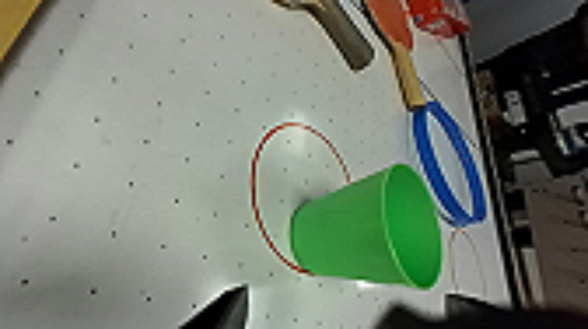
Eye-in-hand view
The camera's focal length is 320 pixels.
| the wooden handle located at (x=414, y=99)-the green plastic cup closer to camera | the green plastic cup |
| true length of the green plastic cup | 10.2 cm |
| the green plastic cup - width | 5.8 cm |
